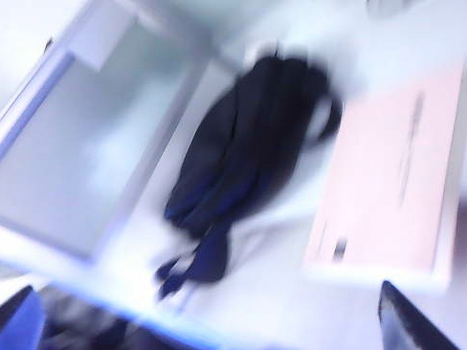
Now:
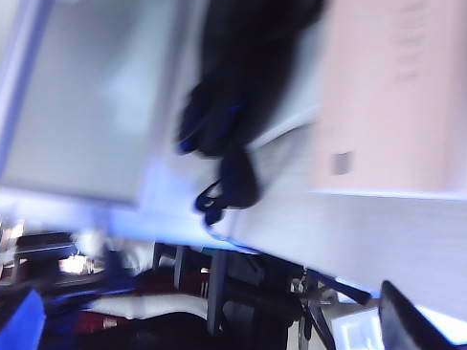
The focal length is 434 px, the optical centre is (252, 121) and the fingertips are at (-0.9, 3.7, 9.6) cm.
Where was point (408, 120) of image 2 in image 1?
[397, 226]
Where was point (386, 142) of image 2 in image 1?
[377, 237]
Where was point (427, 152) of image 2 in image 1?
[412, 247]
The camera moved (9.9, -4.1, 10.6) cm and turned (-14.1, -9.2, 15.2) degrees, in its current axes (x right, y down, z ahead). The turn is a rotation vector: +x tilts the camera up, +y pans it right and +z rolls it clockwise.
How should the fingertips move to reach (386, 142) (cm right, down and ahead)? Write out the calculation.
Same point in image 1: (377, 237)
Lens distortion: small
With the camera's turn undone = (377, 237) rotated by (14.1, 9.2, -15.2) degrees = (465, 85)
Shift in x = 465 - 386 = 79 px
Pixels from centre = 465 - 252 = 213 px
Depth = (focal length · move right - pixels from centre · move ahead) / shift = (434 · 9.9 - 213 · 10.6) / 79 = (4296.6 - 2257.8) / 79 = 2038.8 / 79 = 25.8 cm
Right of the camera = (x - centre x) · depth / focal length = (386 - 252) · 25.8 / 434 = 8.0 cm
Down from the camera = (y - centre y) · depth / focal length = (142 - 121) · 25.8 / 434 = 1.2 cm
Offset = (right, down, depth) - fingertips = (8.0, 1.2, 25.8) - (-0.9, 3.7, 9.6) = (8.9, -2.5, 16.2) cm
Would the fingertips close on that exact spot? no
